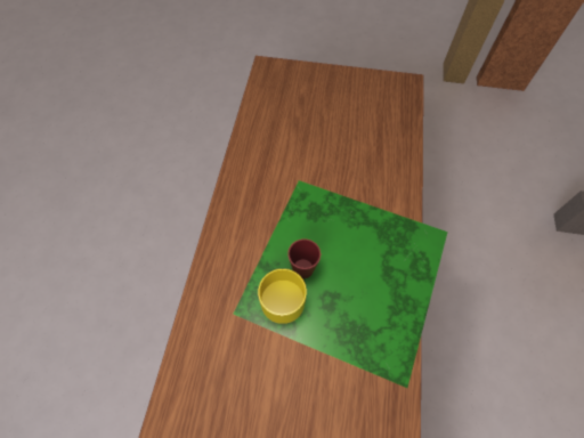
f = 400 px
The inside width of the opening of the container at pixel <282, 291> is 0.096 meters.
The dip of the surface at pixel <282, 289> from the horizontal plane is 0 degrees.
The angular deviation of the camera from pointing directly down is 29 degrees.
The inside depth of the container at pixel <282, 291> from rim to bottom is 0.063 meters.
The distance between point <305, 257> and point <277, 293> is 0.106 meters.
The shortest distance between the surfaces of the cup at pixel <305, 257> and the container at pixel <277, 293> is 0.008 meters.
